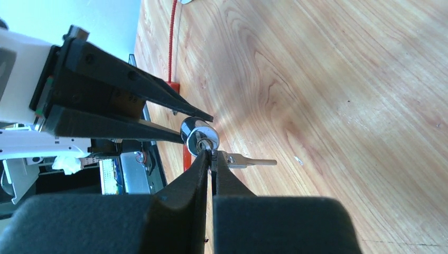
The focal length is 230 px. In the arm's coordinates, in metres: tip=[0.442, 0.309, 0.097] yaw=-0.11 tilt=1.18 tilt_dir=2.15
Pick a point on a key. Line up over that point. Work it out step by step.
Key: pixel (238, 161)
Spot straight below the gripper: (293, 145)
Gap right in the picture ≈ 0.002 m
Gap up in the picture ≈ -0.006 m
Picture right, in the arm's axes = (cos(yaw), sin(yaw)) = (cos(-0.11), sin(-0.11)) = (0.994, -0.110)
Picture up, in the arm's axes = (-sin(yaw), cos(yaw)) = (0.110, 0.994)
Move = gap right · picture right + gap up · picture up = 0.002 · (0.994, -0.110) + (-0.006) · (0.110, 0.994) = (0.001, -0.006) m
Target = tip + move = (0.442, 0.309) + (0.001, -0.006) = (0.443, 0.303) m
Length of the move = √(0.001² + (-0.006)²) = 0.006 m
Already lined up (within 0.02 m)? 0.006 < 0.02, so yes
